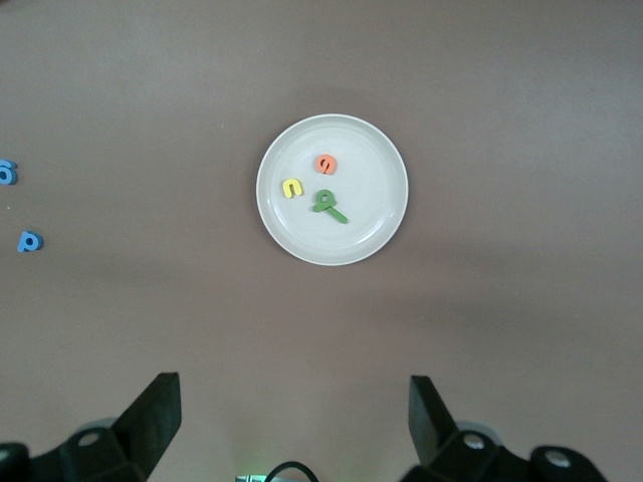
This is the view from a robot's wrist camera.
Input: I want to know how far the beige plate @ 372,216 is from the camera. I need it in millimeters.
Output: 534 millimeters.
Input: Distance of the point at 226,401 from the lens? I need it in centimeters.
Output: 62.0 centimeters.
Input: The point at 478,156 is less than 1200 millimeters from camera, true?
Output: Yep.
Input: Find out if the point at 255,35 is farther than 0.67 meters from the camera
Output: Nope.
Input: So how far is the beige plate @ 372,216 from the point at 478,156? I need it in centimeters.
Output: 16.2 centimeters.
